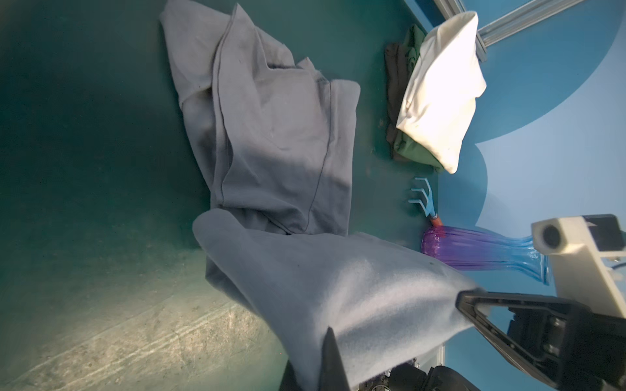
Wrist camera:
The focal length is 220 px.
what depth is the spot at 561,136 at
49.1 cm.

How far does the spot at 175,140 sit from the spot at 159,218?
7.2 cm.

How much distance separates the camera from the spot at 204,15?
21.5 cm.

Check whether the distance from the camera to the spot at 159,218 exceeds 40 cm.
No.

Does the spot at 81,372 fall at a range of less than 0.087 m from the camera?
No.

